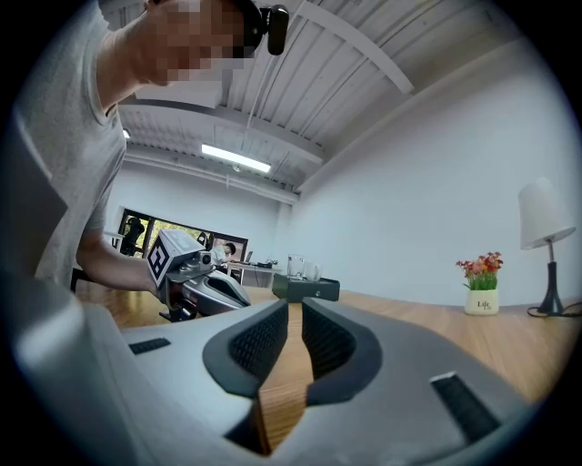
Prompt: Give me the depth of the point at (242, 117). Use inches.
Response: 66 in

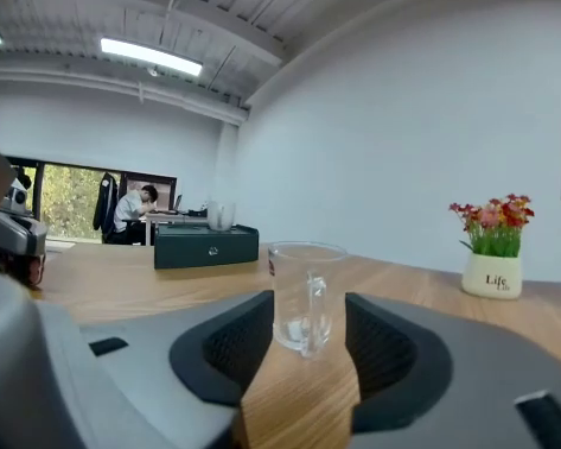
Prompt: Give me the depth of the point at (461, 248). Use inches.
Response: 24 in

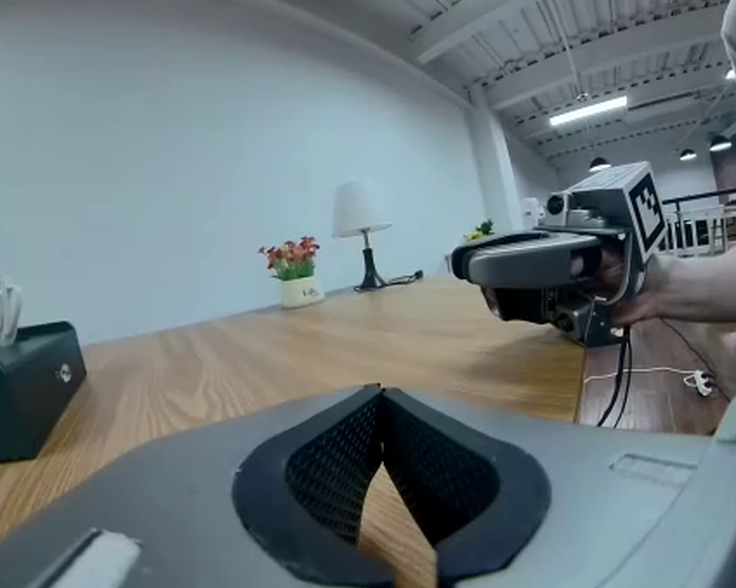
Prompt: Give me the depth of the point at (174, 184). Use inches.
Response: 38 in

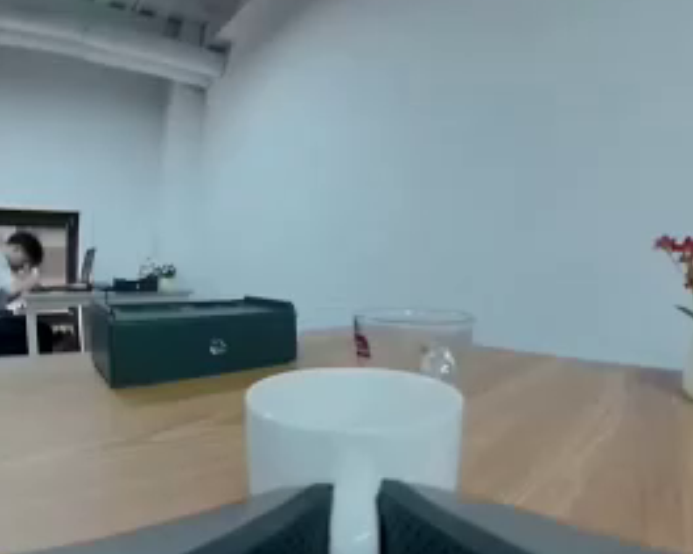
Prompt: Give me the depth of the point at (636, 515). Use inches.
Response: 6 in

